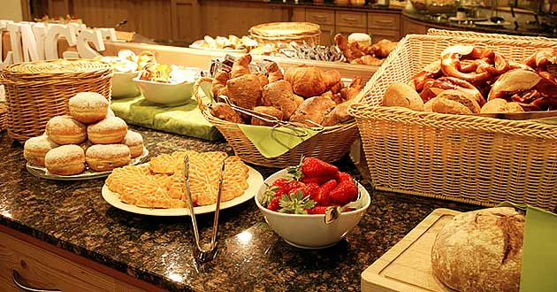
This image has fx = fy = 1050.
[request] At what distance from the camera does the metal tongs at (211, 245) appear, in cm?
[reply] around 180.5 cm
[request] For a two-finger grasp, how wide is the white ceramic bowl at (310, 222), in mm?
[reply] around 156 mm
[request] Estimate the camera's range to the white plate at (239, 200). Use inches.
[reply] around 76.8 in
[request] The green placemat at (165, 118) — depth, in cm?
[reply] around 251.3 cm
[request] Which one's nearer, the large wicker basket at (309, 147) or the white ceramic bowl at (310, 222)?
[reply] the white ceramic bowl
